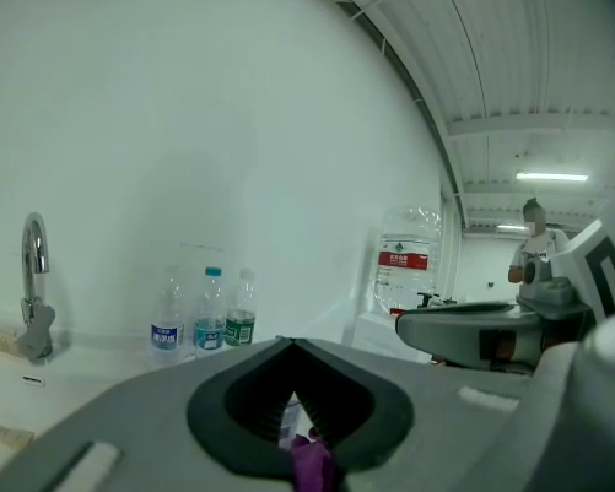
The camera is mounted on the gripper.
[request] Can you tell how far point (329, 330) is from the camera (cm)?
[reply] roughly 70.8 centimeters
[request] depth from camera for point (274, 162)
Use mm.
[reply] roughly 498 millimeters
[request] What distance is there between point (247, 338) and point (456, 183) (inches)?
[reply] roughly 168.8 inches
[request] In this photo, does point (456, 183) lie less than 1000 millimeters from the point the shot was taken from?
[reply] no
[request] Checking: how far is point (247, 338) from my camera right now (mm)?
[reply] roughly 354 millimeters
